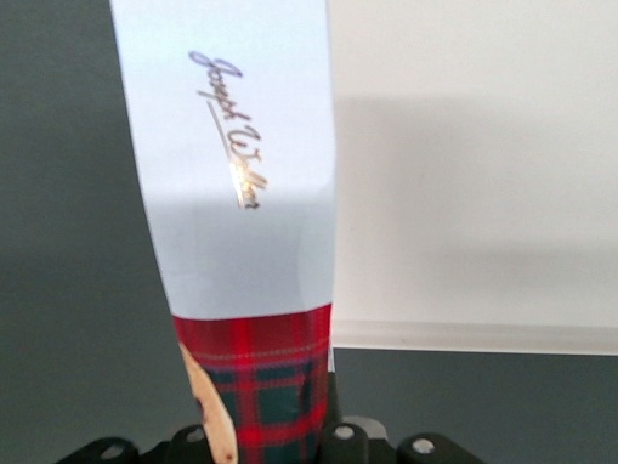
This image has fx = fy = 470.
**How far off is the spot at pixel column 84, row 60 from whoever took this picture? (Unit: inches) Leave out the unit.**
12.8

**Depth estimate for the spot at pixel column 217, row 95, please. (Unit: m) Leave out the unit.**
0.095

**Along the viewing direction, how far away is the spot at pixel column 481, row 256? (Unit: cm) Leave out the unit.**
34.7

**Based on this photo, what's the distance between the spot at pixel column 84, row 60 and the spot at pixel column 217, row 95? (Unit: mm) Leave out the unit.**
283

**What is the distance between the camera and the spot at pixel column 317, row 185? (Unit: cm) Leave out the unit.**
10.3

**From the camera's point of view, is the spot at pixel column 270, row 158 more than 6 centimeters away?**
Yes.

